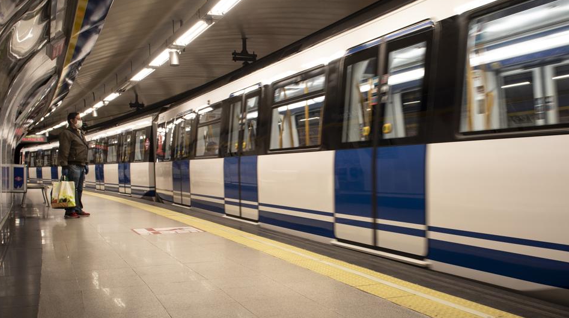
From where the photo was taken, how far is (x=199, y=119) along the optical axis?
1106 cm

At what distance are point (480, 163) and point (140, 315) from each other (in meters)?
2.68

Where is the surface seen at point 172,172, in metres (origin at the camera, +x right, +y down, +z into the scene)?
(-2.78, 0.32, 13.10)

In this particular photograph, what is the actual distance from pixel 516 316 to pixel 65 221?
8145 millimetres

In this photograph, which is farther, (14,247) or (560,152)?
(14,247)

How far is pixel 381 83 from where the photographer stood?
5220 mm

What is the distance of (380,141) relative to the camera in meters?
5.16

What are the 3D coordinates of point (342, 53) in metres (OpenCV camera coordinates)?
(0.66, -1.20, 5.90)

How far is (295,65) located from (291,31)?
19.4 ft

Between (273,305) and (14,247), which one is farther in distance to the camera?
(14,247)

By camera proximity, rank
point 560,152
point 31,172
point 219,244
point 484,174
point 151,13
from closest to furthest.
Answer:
point 560,152 → point 484,174 → point 219,244 → point 151,13 → point 31,172

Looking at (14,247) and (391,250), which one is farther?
(14,247)

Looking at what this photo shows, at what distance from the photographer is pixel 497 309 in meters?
3.56

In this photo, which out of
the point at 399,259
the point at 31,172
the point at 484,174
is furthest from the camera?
the point at 31,172

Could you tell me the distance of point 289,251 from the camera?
19.5 feet

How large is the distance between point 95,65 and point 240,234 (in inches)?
407

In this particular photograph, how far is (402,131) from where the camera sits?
483 cm

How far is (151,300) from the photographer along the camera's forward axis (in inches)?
159

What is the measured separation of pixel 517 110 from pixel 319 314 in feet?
6.58

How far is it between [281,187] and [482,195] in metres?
3.68

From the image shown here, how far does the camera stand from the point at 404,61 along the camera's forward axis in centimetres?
490

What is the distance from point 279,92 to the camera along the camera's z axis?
752 centimetres

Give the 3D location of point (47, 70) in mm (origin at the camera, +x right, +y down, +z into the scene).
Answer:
(-4759, -1788, 10568)
